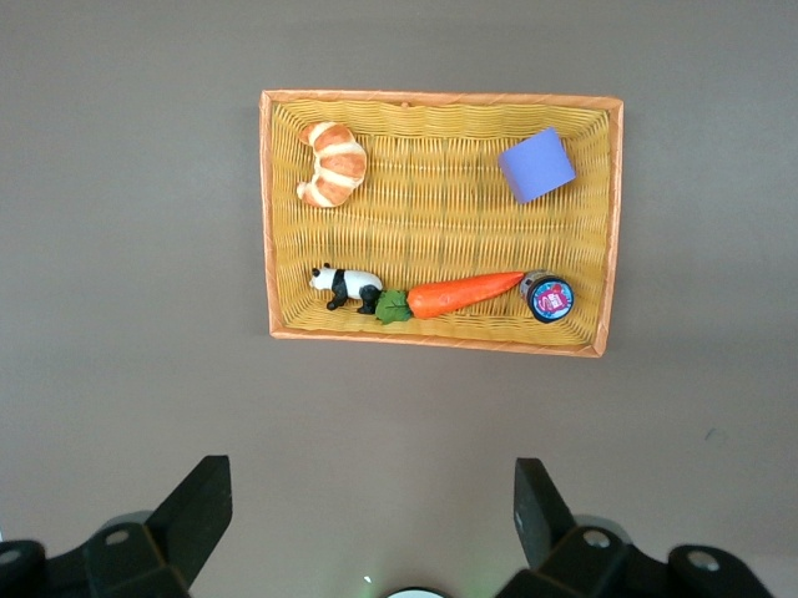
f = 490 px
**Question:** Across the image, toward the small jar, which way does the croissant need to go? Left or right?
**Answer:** Right.

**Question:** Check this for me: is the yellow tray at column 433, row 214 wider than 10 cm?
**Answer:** Yes.

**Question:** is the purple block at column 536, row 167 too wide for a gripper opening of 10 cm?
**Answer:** No.

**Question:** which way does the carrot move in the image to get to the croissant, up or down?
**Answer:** Up.

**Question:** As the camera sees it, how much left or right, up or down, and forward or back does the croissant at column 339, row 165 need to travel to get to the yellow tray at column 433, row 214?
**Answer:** Right 11.0 cm, down 4.8 cm, forward 5.0 cm.

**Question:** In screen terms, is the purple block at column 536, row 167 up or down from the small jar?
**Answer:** Up.

